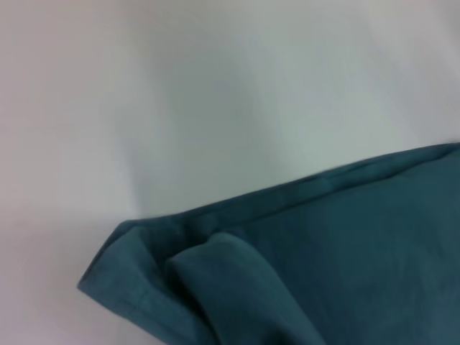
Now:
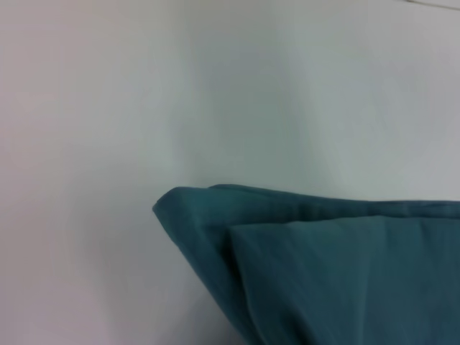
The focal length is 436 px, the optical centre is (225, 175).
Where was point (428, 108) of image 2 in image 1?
[317, 59]
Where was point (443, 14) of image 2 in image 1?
out of view
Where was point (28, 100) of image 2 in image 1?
out of view
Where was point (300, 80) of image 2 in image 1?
[156, 49]
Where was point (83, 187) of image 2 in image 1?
out of view
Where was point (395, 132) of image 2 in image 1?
[280, 93]
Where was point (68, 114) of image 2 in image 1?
out of view
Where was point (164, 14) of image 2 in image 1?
out of view
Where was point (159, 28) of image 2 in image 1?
out of view
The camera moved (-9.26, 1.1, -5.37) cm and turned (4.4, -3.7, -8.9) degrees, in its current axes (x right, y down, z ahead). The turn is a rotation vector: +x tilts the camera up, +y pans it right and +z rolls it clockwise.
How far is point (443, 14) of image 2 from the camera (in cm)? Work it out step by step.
In image 1: out of view, so can't triangulate
Estimated depth: about 58.5 cm
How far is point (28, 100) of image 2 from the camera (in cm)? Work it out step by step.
In image 1: out of view, so can't triangulate
Estimated depth: about 31.5 cm
